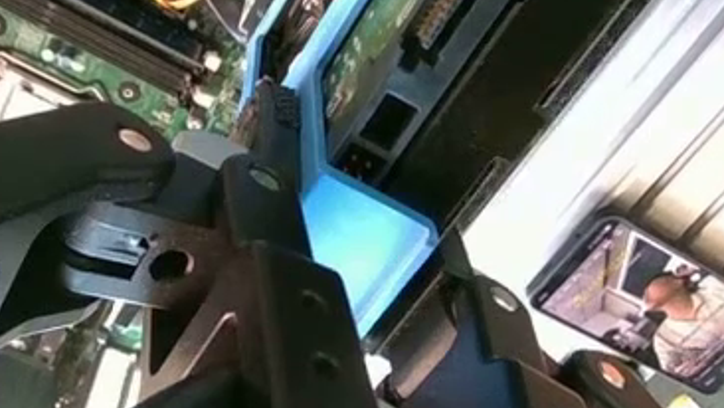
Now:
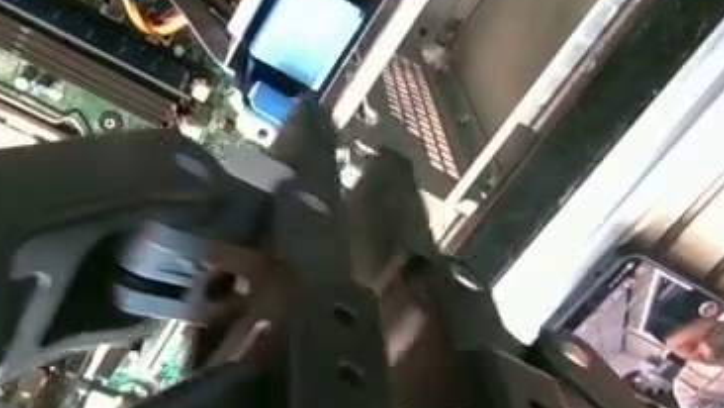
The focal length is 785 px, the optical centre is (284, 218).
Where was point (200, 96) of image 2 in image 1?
[212, 66]
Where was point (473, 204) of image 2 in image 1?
hidden
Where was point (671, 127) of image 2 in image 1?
[645, 98]
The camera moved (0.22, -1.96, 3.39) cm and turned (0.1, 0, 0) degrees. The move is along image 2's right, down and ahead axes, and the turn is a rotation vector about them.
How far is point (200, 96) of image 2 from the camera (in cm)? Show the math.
Match in image 1: (212, 66)
Lens distortion: small
Corrected for the turn = (212, 66) rotated by (-0.1, 0, 0) degrees = (212, 67)
Shift in y = 67 - 96 = -29 px
Pixels from centre = 67 - 218 = -151 px
Depth = (focal length * move down - pixels from centre * move ahead) / shift = (785 * (-1.96) - (-151) * 3.39) / (-29) = (-1538.6 - (-511.89)) / (-29) = -1026.71 / (-29) = 35.4 cm
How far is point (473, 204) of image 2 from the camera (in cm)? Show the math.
Match in image 1: hidden, so can't triangulate
Depth by eye: about 22.6 cm
